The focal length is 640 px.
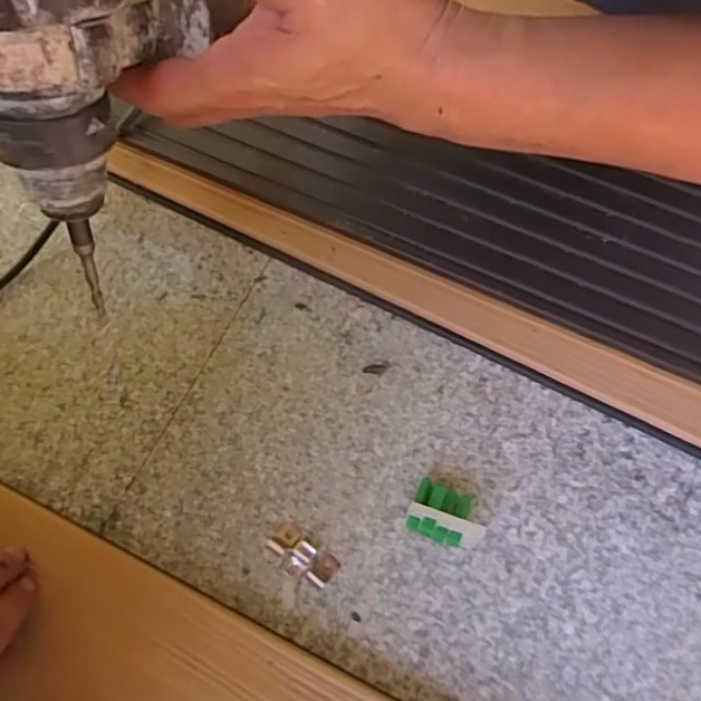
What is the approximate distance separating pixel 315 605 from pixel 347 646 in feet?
0.091

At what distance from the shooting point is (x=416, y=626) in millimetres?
354

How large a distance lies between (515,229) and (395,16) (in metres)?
0.181

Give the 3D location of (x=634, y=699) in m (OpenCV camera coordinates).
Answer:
(0.151, 0.185, 0.341)

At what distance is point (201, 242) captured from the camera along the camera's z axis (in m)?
0.445

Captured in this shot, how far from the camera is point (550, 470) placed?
38.6cm

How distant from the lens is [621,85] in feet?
0.792

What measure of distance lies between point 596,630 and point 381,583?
0.395 feet

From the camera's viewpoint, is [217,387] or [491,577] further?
[217,387]

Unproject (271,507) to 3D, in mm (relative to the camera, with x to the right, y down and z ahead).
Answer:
(-46, 92, 377)

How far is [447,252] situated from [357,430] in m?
0.121

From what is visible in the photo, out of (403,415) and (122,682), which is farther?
(403,415)

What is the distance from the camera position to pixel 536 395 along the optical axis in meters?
0.402

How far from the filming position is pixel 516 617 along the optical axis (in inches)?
14.03

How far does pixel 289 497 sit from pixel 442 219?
0.189m

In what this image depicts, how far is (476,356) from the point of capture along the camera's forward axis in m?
0.413

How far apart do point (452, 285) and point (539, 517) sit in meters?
0.147

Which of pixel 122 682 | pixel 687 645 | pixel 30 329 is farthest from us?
pixel 30 329

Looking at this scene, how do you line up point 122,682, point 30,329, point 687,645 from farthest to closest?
point 30,329
point 687,645
point 122,682

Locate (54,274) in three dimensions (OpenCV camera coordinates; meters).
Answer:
(-0.203, -0.052, 0.439)

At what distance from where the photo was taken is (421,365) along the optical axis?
0.412m

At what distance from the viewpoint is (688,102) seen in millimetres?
241

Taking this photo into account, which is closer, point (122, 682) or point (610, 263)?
point (122, 682)
